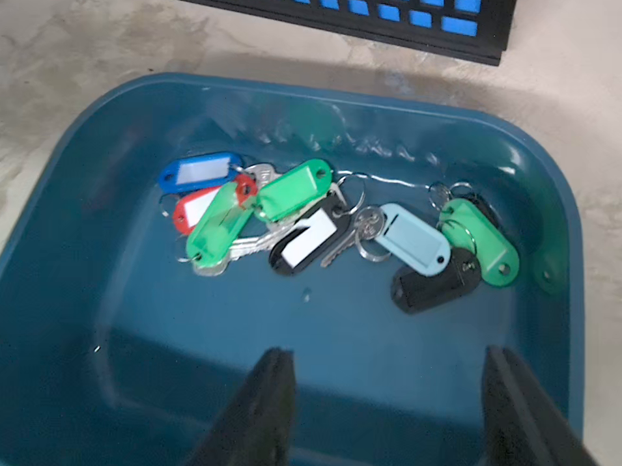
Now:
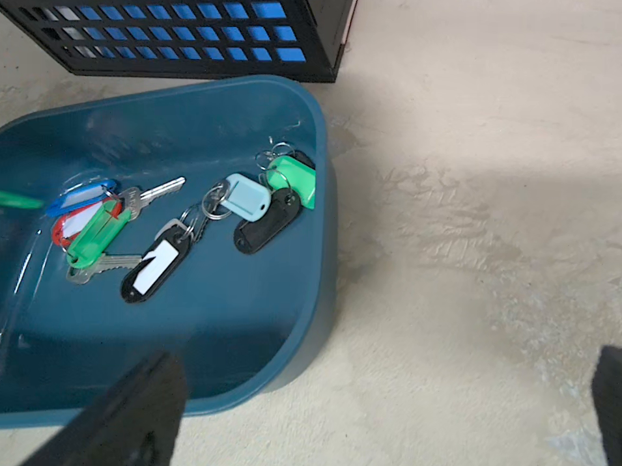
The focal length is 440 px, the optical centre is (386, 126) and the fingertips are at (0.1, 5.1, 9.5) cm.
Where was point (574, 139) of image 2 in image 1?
out of view
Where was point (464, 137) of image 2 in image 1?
out of view
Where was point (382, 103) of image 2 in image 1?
[560, 104]
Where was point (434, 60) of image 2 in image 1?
out of view
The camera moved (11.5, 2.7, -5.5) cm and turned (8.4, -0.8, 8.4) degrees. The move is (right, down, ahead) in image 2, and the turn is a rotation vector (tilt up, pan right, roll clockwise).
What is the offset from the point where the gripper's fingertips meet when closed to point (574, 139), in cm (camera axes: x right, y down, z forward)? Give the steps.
Same point in image 1: out of view, so can't triangulate
Depth by eye ≈ 28.3 cm
Right of the camera = (x − centre x) × depth / focal length = (574 − 386) × 28.3 / 440 = 12.1 cm
Down from the camera = (y − centre y) × depth / focal length = (139 − 126) × 28.3 / 440 = 0.8 cm
From the fingertips = (right, down, depth) − fingertips = (12.1, 0.8, 28.3) − (0.1, 5.1, 9.5) = (12.0, -4.3, 18.8) cm
Between the fingers? no
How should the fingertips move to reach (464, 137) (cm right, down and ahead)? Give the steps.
Same point in image 1: out of view, so can't triangulate
Depth by eye ≈ 29.8 cm
Right of the camera = (x − centre x) × depth / focal length = (464 − 386) × 29.8 / 440 = 5.3 cm
Down from the camera = (y − centre y) × depth / focal length = (137 − 126) × 29.8 / 440 = 0.7 cm
From the fingertips = (right, down, depth) − fingertips = (5.3, 0.7, 29.8) − (0.1, 5.1, 9.5) = (5.2, -4.4, 20.3) cm
Between the fingers? no
